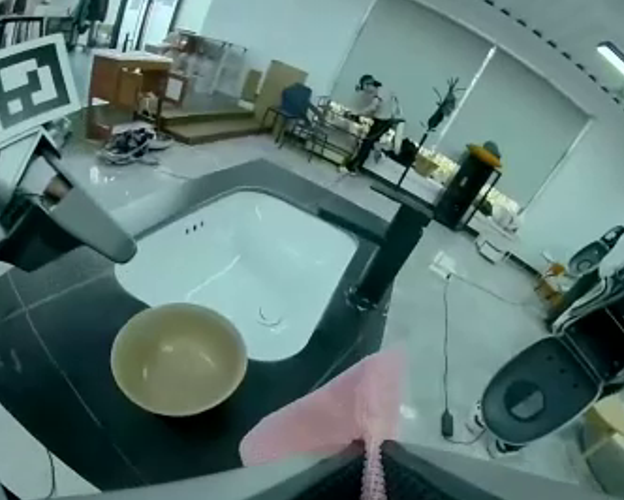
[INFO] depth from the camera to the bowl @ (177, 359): 0.26 m.
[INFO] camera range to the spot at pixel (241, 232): 0.64 m.
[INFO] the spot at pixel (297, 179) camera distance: 0.83 m.
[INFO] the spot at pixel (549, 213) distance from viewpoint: 3.26 m.
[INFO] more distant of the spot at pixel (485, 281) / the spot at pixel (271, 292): The spot at pixel (485, 281).
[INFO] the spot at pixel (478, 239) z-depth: 3.51 m.
